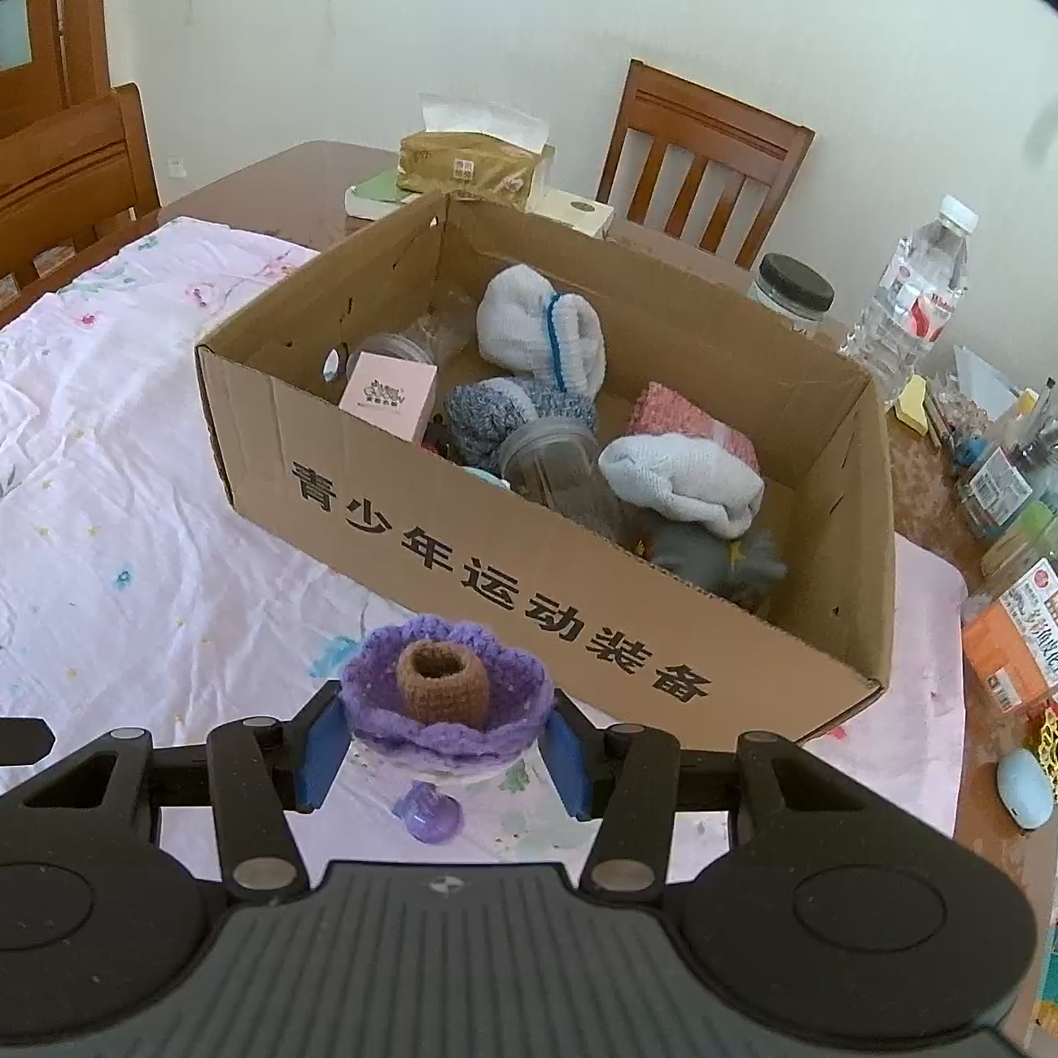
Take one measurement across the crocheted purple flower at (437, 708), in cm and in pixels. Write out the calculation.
Actual span ≈ 3.4 cm
Edges: (406, 763), (483, 628)
Span in pixels = √((483 - 406)² + (763 - 628)²) = 155 px
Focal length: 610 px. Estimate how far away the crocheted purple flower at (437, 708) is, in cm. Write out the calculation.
Depth = focal length · actual span / span in pixels = 610 · 3.4 / 155 = 13.4 cm
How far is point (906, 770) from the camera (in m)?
0.25
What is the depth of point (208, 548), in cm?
28.8
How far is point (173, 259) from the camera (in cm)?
43.3
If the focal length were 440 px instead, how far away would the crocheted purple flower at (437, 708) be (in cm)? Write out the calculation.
Depth = focal length · actual span / span in pixels = 440 · 3.4 / 155 = 9.7 cm
